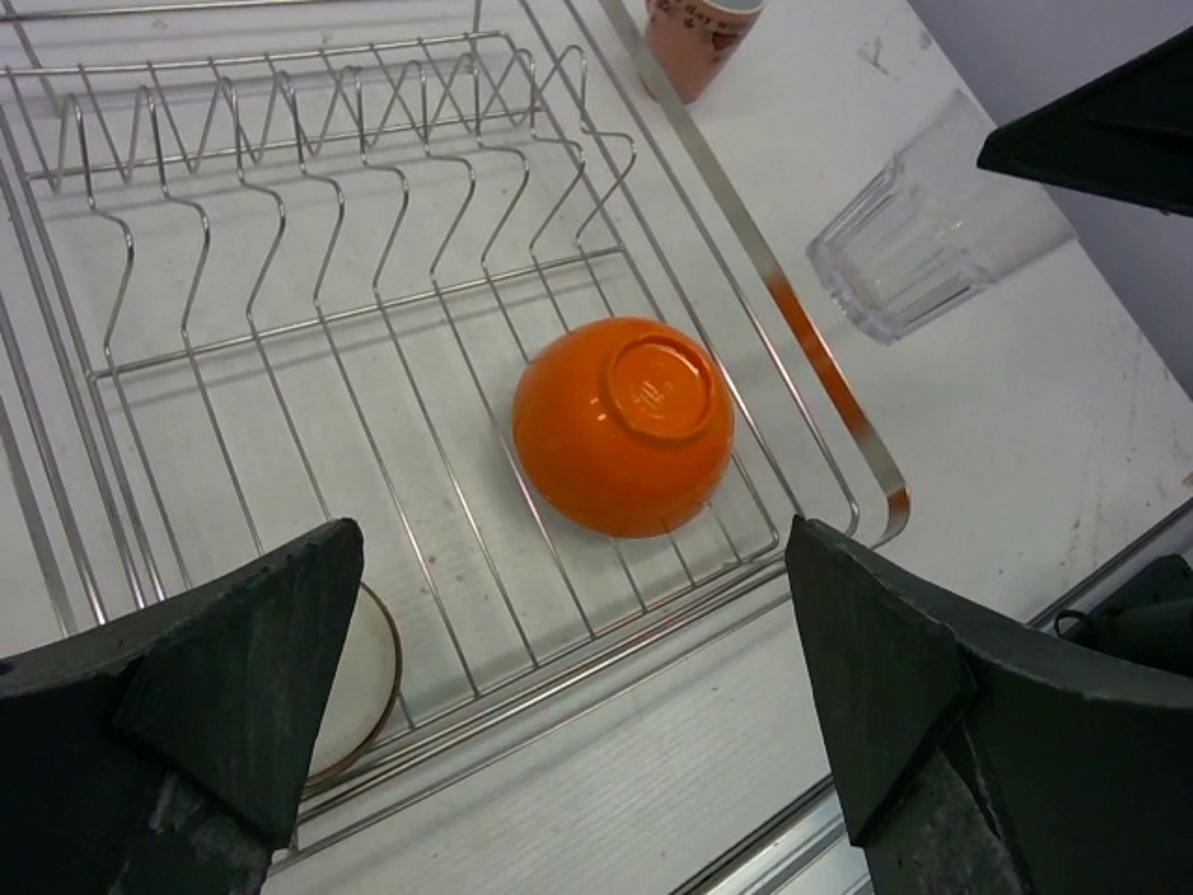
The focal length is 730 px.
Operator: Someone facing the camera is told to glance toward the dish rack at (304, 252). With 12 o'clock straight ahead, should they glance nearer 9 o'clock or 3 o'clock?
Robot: 3 o'clock
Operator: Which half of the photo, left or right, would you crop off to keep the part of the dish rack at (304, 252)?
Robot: right
